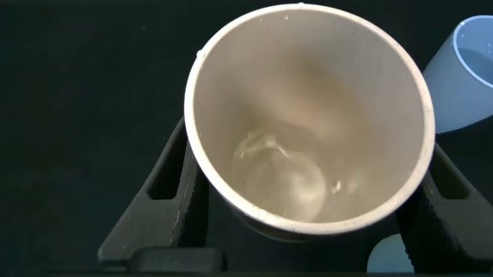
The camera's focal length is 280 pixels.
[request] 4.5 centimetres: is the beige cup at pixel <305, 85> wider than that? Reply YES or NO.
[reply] YES
